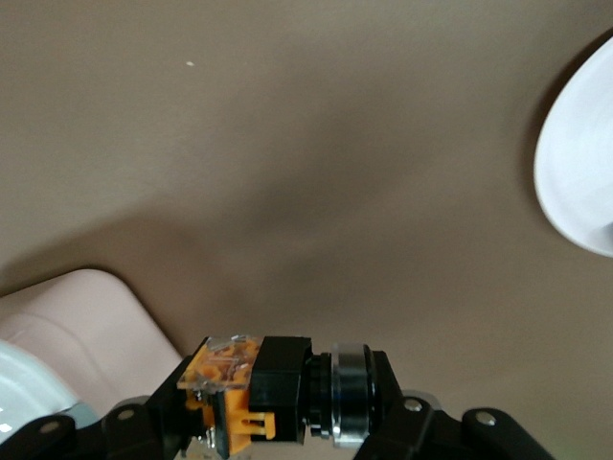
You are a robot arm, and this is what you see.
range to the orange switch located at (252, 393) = 117 millimeters.
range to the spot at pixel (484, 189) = 302 millimeters.
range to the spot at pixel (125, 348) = 370 millimeters.
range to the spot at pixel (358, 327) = 392 millimeters.
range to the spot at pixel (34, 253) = 415 millimeters.
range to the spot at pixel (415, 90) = 275 millimeters.
